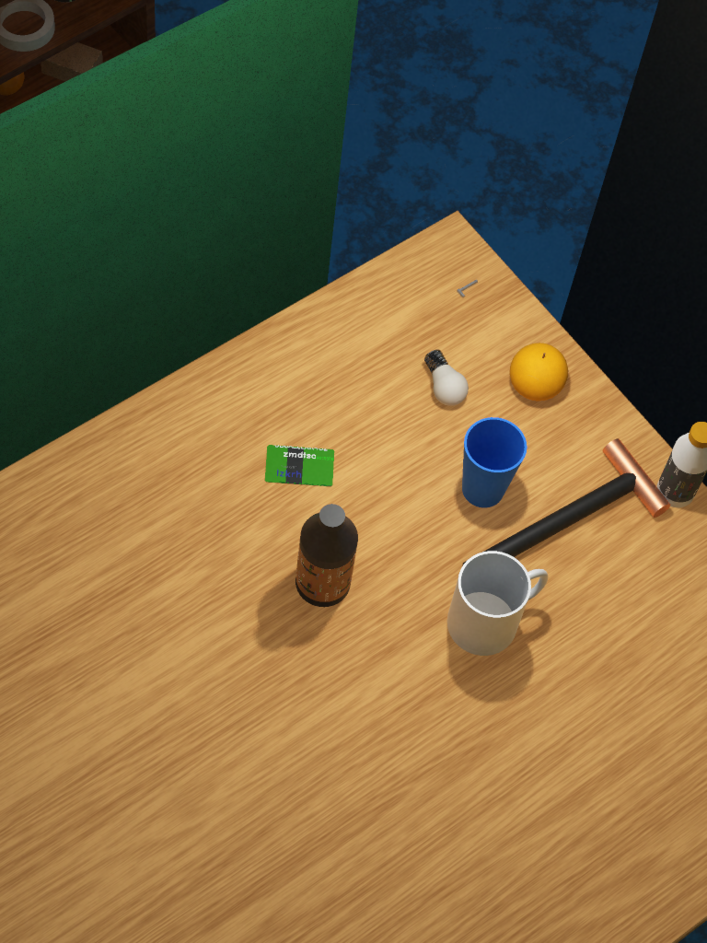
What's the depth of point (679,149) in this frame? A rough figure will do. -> 9 ft
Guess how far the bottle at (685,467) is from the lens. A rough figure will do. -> 8 ft
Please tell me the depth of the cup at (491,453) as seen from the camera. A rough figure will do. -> 8 ft
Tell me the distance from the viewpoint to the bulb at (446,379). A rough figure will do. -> 8 ft
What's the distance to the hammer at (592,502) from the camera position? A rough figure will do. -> 8 ft
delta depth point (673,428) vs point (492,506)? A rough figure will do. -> 2 ft
